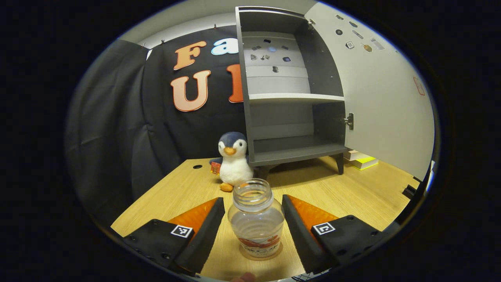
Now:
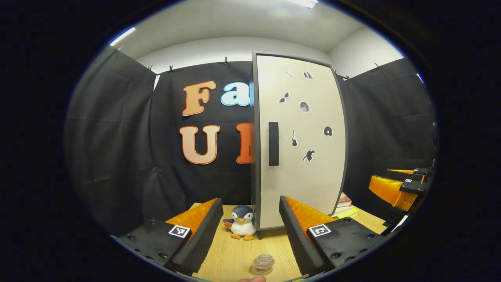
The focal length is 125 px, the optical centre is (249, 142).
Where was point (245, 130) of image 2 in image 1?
[236, 70]
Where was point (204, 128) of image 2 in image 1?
[195, 75]
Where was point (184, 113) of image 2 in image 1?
[175, 68]
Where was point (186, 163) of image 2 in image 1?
[177, 114]
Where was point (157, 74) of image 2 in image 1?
[150, 49]
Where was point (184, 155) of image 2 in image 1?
[174, 105]
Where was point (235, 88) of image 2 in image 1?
[224, 42]
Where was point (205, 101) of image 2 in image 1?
[195, 55]
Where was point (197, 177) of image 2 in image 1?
[189, 128]
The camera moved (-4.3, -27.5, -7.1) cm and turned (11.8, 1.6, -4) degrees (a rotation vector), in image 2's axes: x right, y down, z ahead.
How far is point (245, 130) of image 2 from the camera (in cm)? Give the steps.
Same point in image 1: (236, 70)
Lens distortion: too large to triangulate
Depth by eye ≈ 83.1 cm
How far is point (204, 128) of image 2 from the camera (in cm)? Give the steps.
Same point in image 1: (195, 75)
Lens distortion: too large to triangulate
Depth by eye ≈ 84.6 cm
